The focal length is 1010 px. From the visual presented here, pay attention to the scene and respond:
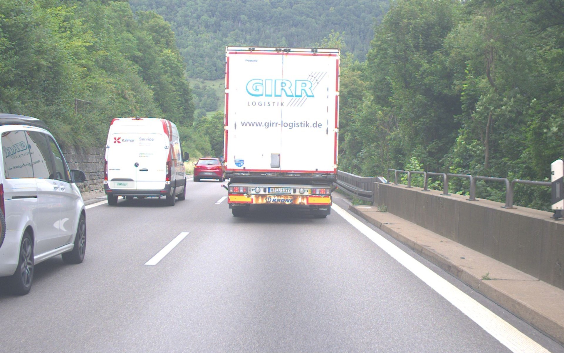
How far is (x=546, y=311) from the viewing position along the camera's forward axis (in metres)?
9.27

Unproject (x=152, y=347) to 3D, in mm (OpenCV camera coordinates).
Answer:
(-1014, 1382, 8014)

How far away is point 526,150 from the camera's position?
121 ft

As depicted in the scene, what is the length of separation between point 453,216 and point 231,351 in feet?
34.2

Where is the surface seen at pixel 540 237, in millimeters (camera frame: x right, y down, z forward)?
(3054, 756, 11816)

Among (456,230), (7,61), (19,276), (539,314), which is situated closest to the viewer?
(539,314)

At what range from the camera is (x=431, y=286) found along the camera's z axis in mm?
12097

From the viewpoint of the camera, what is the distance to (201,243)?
56.9 feet

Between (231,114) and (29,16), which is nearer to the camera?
(231,114)

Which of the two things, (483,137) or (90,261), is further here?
(483,137)

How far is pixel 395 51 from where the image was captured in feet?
200

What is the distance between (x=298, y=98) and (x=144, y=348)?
14.2 m

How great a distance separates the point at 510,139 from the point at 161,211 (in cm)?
1417

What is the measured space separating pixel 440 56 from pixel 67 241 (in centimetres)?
3861

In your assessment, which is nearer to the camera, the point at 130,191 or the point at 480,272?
the point at 480,272

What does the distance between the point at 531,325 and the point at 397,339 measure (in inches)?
59.6

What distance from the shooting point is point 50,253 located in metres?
11.7

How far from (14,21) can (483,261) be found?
16797mm

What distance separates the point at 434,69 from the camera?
4729 centimetres

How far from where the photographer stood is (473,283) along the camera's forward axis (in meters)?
12.2

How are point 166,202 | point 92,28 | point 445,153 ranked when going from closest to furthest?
point 166,202 < point 92,28 < point 445,153

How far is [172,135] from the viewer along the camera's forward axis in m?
28.1

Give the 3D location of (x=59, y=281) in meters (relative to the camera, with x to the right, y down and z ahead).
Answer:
(-2.63, 1.29, 11.99)
